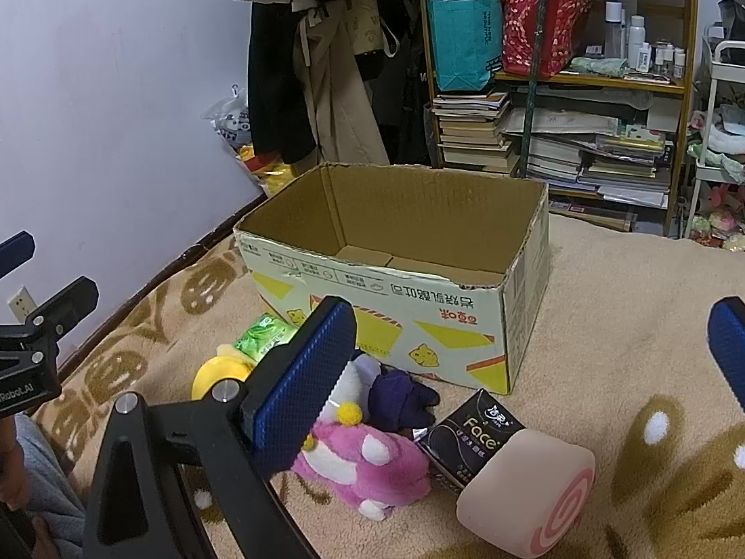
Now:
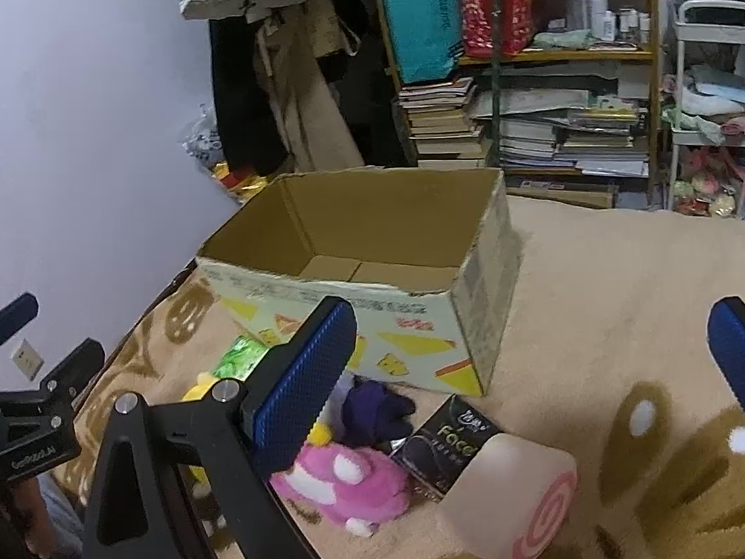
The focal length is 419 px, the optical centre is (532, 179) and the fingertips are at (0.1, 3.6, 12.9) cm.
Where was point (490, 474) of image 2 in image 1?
[516, 464]
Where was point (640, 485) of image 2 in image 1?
[650, 490]
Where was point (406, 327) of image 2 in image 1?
[448, 319]
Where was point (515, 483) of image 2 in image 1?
[540, 473]
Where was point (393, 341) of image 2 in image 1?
[431, 331]
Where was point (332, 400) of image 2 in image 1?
[360, 384]
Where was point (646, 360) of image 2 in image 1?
[662, 375]
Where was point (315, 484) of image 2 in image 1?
[337, 462]
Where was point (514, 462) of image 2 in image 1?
[541, 454]
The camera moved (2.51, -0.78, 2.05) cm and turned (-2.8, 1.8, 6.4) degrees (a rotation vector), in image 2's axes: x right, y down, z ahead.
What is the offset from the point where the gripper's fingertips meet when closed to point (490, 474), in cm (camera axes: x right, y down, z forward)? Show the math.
Same point in image 1: (516, 464)
Lens distortion: too large to triangulate
Depth ≈ 19.3 cm
Right of the camera ≈ -2.4 cm
Down from the camera ≈ 16.7 cm
Offset = (right, down, depth) - fingertips = (-2.4, 16.7, 19.3) - (0.1, 3.6, 12.9) = (-2.5, 13.1, 6.4) cm
If I closed now, would that point be between the fingertips? no
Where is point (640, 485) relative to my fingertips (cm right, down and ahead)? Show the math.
Same point in image 1: (650, 490)
Lens distortion: significant, but it mostly cancels in the depth
Corrected for the turn = (650, 490) rotated by (2.8, -1.8, -6.4) degrees = (664, 443)
Shift in y = 443 - 485 = -42 px
Pixels from centre = 443 - 179 = 264 px
Depth = (focal length · move down - pixels from centre · move ahead) / shift = (419 · (-0.78) - 264 · 2.05) / (-42) = (-326.82 - 541.2) / (-42) = -868.02 / (-42) = 20.7 cm
Right of the camera ≈ 6.9 cm
Down from the camera ≈ 19.4 cm
Offset = (right, down, depth) - fingertips = (6.9, 19.4, 20.7) - (0.1, 3.6, 12.9) = (6.8, 15.8, 7.8) cm
If I closed now, would that point be between the fingertips? no
